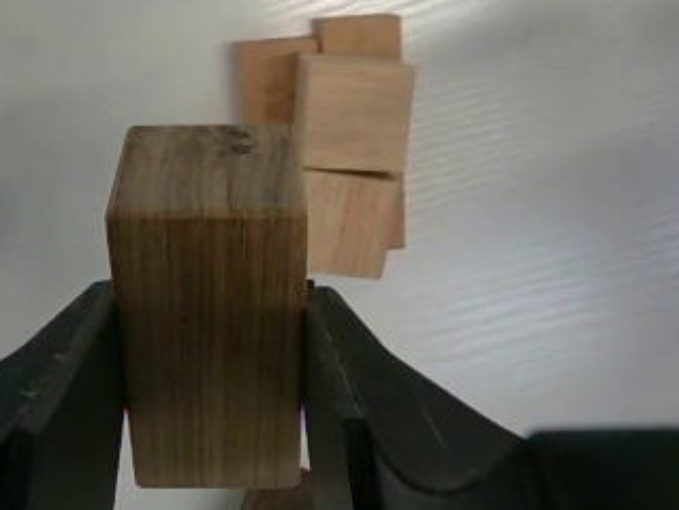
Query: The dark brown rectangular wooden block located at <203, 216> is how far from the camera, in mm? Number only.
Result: 120
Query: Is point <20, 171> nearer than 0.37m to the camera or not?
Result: yes
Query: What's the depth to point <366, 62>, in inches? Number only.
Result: 9.2
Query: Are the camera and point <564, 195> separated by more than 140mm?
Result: yes
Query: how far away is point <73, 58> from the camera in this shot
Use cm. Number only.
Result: 25.5
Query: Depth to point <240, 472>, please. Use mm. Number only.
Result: 148
